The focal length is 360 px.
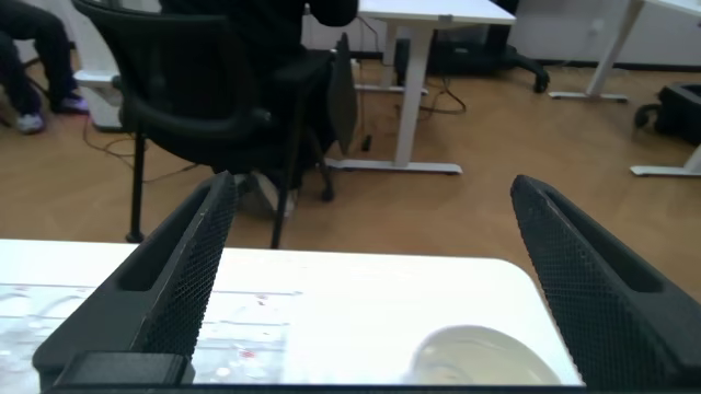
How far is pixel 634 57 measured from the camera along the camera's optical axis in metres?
2.993

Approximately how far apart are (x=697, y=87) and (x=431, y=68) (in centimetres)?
160.0

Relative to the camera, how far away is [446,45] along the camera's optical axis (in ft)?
8.762

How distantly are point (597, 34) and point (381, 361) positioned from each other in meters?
3.605

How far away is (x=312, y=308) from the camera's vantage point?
0.966 feet

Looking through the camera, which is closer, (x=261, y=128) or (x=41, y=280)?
(x=41, y=280)

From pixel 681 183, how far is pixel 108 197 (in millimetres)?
2657

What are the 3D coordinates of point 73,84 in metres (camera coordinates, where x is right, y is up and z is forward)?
(-1.580, 0.670, 2.027)

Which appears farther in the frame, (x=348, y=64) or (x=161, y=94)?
(x=348, y=64)

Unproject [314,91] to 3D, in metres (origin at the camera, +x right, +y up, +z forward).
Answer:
(-0.095, 0.317, 1.028)

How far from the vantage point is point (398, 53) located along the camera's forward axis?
2538 millimetres

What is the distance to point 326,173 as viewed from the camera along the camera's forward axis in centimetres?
140.5

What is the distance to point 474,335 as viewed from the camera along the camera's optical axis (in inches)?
6.83

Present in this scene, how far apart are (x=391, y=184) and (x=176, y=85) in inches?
39.02

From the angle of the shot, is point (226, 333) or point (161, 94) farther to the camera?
point (161, 94)

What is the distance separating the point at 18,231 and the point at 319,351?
5.210 feet

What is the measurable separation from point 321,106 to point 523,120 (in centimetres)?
159.1

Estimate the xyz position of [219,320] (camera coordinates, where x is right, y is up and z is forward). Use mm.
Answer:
(-75, -70, 207)

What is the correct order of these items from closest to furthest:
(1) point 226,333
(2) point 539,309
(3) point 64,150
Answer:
(1) point 226,333
(2) point 539,309
(3) point 64,150

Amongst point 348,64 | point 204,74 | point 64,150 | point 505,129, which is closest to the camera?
point 204,74

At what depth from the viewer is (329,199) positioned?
1.521 meters

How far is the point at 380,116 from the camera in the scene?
85.34 inches

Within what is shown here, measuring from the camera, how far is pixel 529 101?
2410 mm
